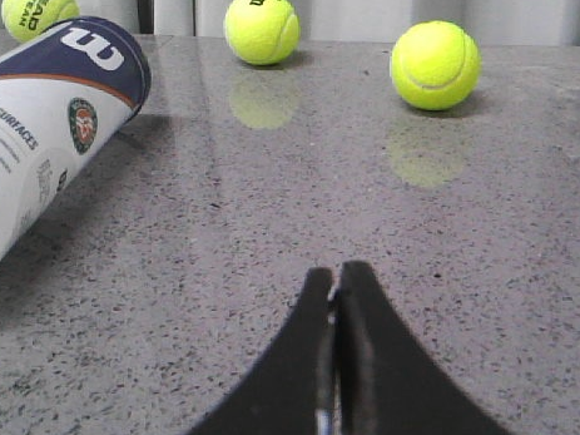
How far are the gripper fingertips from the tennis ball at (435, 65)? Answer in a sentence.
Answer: The tennis ball at (435, 65) is 344 millimetres away.
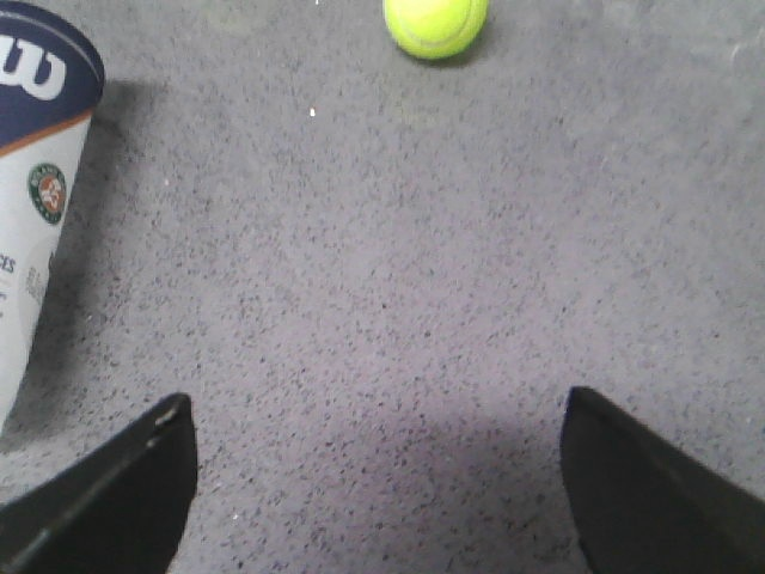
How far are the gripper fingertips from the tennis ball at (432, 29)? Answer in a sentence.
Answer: The tennis ball at (432, 29) is 314 millimetres away.
